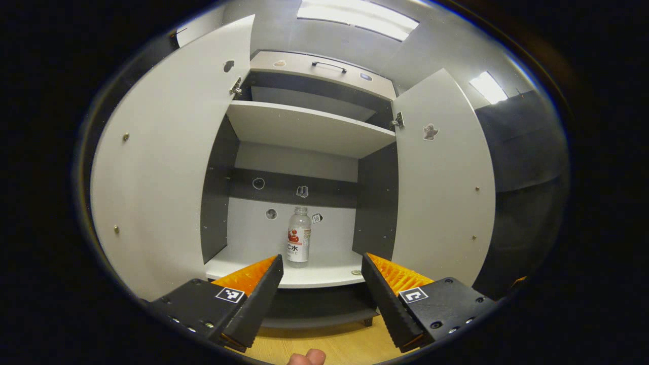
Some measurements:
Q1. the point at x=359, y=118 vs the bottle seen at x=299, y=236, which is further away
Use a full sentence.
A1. Comparing the point at x=359, y=118 with the bottle seen at x=299, y=236, the object at greater depth is the point at x=359, y=118.

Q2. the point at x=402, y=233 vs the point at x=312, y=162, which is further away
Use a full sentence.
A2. Comparing the point at x=402, y=233 with the point at x=312, y=162, the object at greater depth is the point at x=312, y=162.

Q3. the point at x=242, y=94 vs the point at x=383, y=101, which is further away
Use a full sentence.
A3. Comparing the point at x=242, y=94 with the point at x=383, y=101, the object at greater depth is the point at x=383, y=101.

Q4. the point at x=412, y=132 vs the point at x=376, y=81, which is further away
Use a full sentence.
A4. Comparing the point at x=412, y=132 with the point at x=376, y=81, the object at greater depth is the point at x=376, y=81.

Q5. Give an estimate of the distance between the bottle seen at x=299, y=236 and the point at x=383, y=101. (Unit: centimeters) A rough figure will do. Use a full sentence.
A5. The Euclidean distance from the bottle seen at x=299, y=236 to the point at x=383, y=101 measures 54 centimeters.

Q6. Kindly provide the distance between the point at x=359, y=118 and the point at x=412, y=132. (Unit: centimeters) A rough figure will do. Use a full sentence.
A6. A straight line from the point at x=359, y=118 to the point at x=412, y=132 would be 28 centimeters long.

